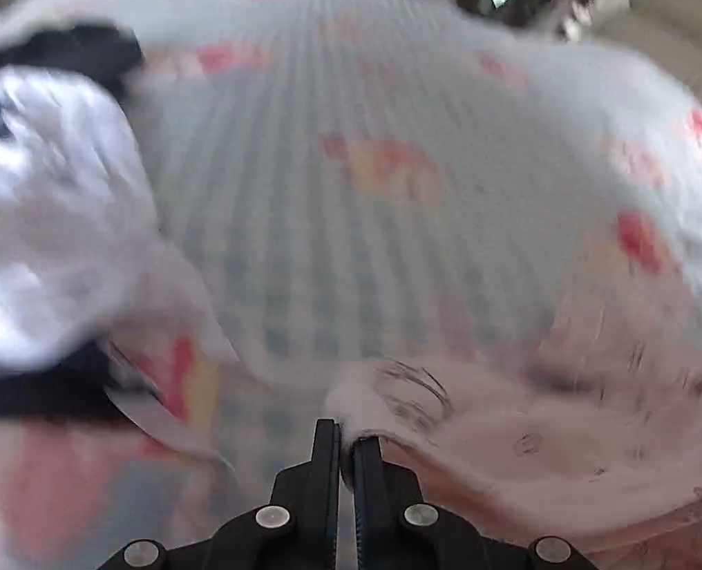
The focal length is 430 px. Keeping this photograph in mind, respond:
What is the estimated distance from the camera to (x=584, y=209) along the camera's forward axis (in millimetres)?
462

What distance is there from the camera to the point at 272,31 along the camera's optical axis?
27.55 inches

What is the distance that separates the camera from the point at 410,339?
0.890 ft

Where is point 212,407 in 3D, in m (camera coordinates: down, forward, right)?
(0.063, 0.206, -0.072)

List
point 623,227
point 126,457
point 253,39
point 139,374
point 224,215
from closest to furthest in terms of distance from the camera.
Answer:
point 126,457
point 139,374
point 224,215
point 623,227
point 253,39

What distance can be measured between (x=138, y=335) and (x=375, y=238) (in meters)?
0.191

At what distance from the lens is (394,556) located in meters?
0.065

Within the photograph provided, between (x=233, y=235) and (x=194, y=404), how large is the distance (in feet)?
0.461

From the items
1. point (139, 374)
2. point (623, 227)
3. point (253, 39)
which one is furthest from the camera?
point (253, 39)

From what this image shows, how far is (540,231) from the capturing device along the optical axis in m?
0.398

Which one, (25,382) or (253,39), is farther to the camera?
(253,39)

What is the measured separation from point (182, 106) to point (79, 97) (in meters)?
0.132

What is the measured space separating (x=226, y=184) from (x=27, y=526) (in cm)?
29.8

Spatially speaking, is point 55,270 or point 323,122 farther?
point 323,122

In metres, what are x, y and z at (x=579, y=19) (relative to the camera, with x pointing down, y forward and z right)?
(-0.987, 1.164, 0.827)

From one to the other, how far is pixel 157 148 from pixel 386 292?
27.1cm

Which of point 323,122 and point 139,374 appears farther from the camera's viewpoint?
point 323,122

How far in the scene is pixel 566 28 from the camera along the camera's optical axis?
1.209 m

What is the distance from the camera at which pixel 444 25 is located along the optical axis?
94.0 cm

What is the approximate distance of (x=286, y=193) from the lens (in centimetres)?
35.4

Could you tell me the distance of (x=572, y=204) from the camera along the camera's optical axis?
458 mm

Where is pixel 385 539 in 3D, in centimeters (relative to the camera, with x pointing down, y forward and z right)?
(4.7, 6.9, 0.7)

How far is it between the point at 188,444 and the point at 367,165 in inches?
12.49
